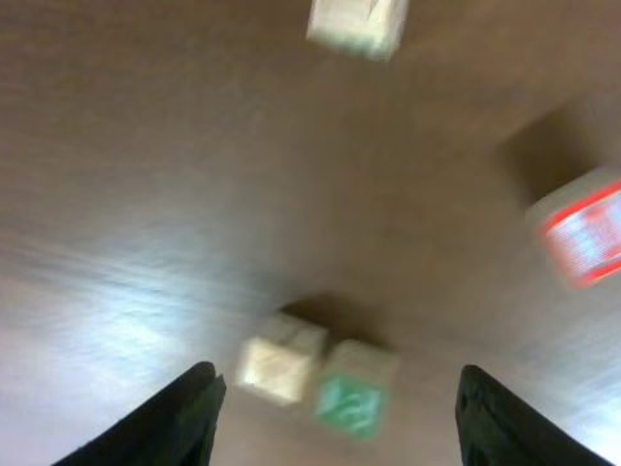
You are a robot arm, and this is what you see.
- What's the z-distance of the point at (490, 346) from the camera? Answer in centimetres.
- About 19.7 cm from the camera.
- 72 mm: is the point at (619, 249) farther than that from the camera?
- yes
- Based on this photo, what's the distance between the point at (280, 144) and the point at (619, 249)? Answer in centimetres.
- About 15.0 cm apart.
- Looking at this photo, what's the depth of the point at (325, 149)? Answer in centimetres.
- About 20.2 cm.
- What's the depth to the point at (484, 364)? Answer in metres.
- Somewhere near 0.201 m.
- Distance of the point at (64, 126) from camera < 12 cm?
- no
